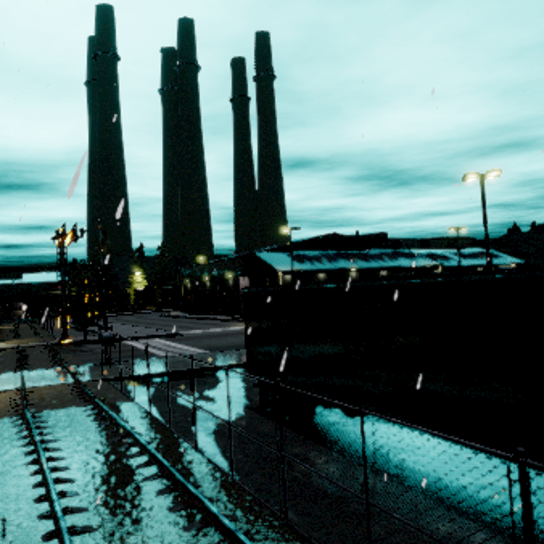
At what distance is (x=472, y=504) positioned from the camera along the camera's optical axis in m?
9.35

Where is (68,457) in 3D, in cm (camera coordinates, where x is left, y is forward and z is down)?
(448, 1096, 408)

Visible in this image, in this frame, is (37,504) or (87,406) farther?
(87,406)

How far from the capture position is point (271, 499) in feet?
29.3

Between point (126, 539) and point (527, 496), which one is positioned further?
point (126, 539)

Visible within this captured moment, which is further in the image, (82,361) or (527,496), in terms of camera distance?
(82,361)

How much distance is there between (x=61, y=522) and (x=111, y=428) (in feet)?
19.9

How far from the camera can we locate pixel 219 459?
11.1 m

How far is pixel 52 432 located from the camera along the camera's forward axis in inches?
516

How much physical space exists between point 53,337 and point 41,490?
133 ft

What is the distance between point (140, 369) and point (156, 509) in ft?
53.2

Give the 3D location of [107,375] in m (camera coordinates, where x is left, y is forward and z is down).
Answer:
(7.39, 22.31, 4.65)

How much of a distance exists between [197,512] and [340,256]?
59.7 m

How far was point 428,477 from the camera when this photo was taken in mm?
10681

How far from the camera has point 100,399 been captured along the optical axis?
16.5 metres

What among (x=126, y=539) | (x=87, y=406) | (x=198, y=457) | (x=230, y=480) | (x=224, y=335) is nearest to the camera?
(x=126, y=539)

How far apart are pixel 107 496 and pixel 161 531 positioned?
6.03 feet

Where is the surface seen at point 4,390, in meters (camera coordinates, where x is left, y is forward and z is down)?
(10.72, 19.73, 4.76)

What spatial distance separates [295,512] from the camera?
27.8ft

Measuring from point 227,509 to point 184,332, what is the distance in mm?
41312

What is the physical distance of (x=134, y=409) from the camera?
15.7 metres

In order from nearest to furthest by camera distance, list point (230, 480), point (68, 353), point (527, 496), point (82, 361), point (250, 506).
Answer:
point (527, 496) → point (250, 506) → point (230, 480) → point (82, 361) → point (68, 353)

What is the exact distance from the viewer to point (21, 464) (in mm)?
10650
